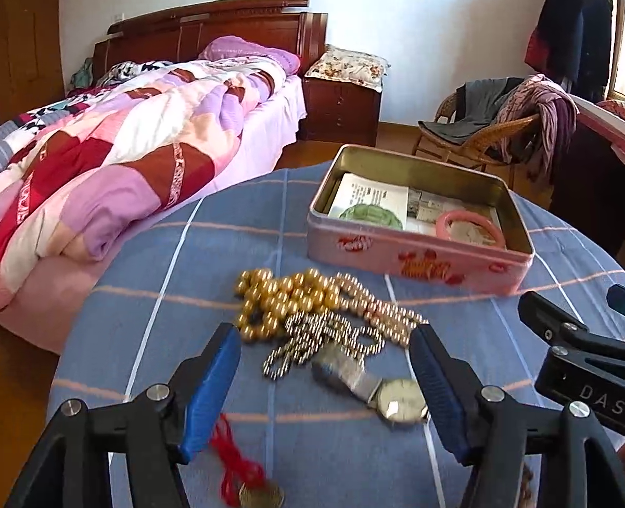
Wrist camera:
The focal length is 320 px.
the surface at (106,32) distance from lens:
195.5 cm
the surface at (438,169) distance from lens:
34.5 cm
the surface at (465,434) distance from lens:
6.2 cm
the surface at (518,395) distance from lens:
17.2 cm
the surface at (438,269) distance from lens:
24.9 cm
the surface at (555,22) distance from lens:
120.3 cm
